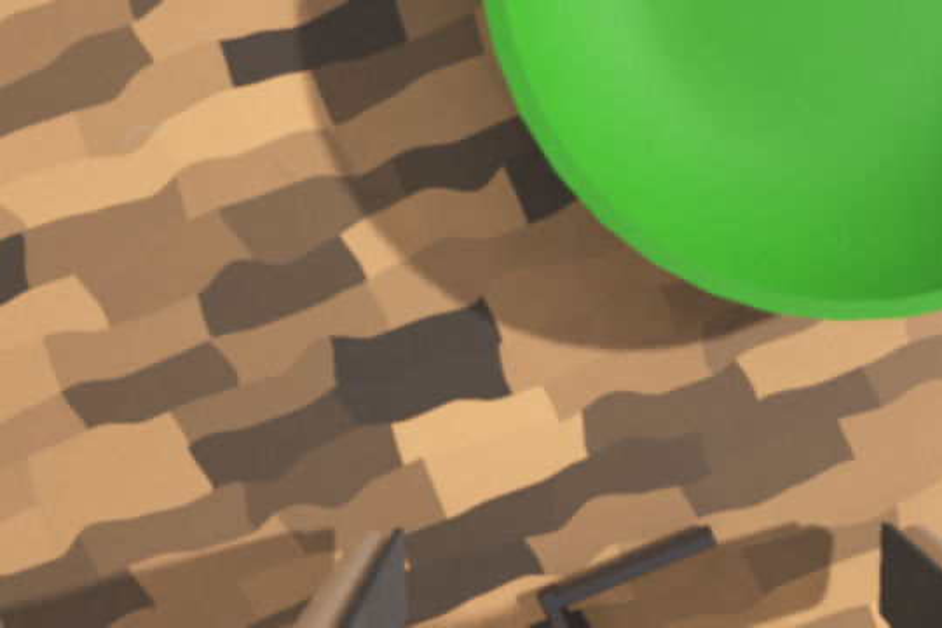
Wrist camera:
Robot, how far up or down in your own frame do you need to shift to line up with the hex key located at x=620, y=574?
down by 0.4 cm
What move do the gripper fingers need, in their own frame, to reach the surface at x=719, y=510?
right by 1.6 cm; up by 0.7 cm; forward by 1.1 cm
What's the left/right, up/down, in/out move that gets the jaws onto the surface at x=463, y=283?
left by 3.2 cm; up by 5.0 cm; forward by 0.9 cm
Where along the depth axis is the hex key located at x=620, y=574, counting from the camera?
15.2 cm
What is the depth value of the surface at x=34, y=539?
15.8 cm
